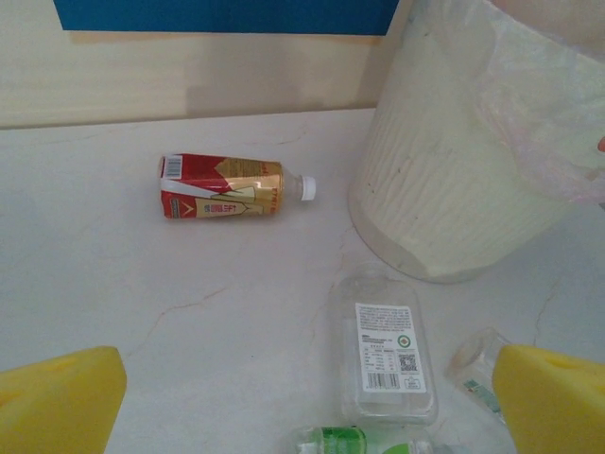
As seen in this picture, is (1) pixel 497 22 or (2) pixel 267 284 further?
(2) pixel 267 284

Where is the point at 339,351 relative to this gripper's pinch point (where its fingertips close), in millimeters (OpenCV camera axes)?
(34, 88, 270)

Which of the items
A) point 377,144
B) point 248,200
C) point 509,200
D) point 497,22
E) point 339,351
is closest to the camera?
point 497,22

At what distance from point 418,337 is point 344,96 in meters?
0.417

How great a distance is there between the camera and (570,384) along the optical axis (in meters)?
0.070

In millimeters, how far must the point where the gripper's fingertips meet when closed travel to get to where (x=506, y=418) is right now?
50

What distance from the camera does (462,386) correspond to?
0.388 m

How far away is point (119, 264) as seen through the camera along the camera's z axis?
1.315 feet

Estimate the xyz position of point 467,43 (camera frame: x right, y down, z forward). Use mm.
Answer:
(112, -125, 252)

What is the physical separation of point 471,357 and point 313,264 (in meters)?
0.196

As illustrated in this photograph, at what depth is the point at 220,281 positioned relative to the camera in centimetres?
41.2

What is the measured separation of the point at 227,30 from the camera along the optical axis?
466 millimetres

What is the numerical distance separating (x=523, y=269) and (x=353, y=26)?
41.1 centimetres

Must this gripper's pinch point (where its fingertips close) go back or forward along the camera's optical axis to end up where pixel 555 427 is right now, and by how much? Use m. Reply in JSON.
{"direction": "back", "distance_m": 0.020}

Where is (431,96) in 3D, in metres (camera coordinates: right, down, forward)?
(0.104, -0.105, 0.300)

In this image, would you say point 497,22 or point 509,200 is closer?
point 497,22

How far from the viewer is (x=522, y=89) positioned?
241mm

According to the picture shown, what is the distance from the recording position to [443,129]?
304mm

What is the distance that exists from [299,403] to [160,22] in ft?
1.470

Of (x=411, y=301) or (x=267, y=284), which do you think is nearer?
(x=411, y=301)

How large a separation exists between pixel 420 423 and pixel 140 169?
0.427m

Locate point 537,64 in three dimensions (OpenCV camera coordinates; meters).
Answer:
(0.145, -0.100, 0.227)

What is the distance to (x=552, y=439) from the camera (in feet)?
0.246

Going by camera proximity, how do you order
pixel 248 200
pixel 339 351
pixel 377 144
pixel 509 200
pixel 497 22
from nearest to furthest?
pixel 497 22 → pixel 509 200 → pixel 339 351 → pixel 377 144 → pixel 248 200

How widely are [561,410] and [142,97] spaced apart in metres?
0.551

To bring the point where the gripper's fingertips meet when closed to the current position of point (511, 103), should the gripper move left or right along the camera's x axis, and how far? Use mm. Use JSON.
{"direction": "right", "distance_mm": 141}

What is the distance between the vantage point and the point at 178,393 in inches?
13.40
